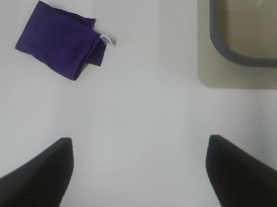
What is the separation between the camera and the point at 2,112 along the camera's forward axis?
1.668ft

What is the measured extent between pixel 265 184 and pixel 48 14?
543 mm

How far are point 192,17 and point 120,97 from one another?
24.8cm

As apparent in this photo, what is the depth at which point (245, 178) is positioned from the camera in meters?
0.084

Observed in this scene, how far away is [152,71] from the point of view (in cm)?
48.5

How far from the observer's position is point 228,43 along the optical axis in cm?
47.8

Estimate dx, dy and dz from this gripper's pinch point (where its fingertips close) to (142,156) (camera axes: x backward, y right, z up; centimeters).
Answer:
(-33.2, 0.8, -9.6)

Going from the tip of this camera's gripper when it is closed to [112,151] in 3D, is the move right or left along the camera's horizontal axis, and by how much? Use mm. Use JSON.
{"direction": "left", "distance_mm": 56}

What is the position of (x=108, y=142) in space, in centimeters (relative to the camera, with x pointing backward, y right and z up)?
(-46.6, -6.4, -9.9)

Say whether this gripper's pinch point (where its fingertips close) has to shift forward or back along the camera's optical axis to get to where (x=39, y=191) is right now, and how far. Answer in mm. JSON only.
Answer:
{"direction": "back", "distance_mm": 38}

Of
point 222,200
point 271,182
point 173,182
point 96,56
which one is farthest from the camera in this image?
point 96,56

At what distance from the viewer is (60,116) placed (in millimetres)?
490

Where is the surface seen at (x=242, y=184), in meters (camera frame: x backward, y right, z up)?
(-0.086, 0.041, -0.035)

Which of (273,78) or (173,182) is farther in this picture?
(173,182)

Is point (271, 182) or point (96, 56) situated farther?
point (96, 56)

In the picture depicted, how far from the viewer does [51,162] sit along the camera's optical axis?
9.3cm

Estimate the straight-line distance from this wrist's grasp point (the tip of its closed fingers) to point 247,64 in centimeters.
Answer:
18.5

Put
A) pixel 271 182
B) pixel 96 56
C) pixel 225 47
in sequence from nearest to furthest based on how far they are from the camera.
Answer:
pixel 271 182
pixel 225 47
pixel 96 56

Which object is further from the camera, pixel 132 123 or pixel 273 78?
pixel 132 123

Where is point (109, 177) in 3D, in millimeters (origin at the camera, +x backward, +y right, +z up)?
(-452, -60, -170)

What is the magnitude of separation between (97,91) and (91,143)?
11.5 cm

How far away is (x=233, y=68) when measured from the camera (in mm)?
297

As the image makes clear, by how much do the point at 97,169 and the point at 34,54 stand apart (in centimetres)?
30.0

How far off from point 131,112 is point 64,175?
0.366 m

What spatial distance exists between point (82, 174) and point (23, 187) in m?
0.419

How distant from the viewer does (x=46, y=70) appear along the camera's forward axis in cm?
51.6

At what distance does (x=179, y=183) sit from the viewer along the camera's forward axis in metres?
0.434
